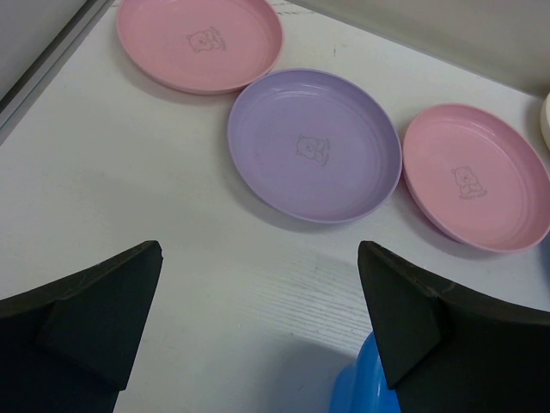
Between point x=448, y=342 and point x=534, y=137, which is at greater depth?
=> Point x=534, y=137
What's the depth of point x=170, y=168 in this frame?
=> 34.9 centimeters
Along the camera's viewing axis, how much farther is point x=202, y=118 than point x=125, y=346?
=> 26.8 centimeters
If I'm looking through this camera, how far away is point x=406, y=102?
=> 45.0 centimeters
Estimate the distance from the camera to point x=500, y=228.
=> 39.0 centimeters
